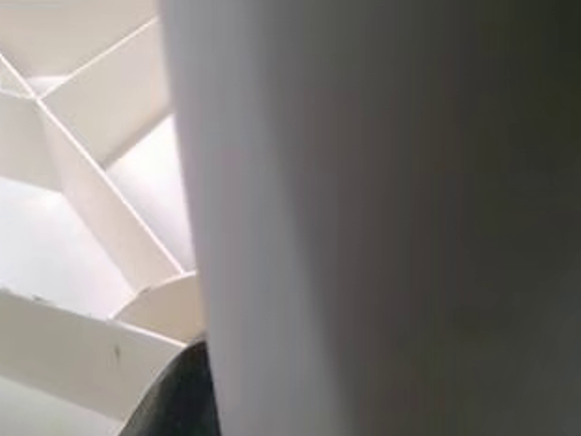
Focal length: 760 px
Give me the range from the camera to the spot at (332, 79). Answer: 49 mm.
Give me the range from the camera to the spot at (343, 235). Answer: 53 mm.
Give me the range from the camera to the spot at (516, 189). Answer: 47 mm.
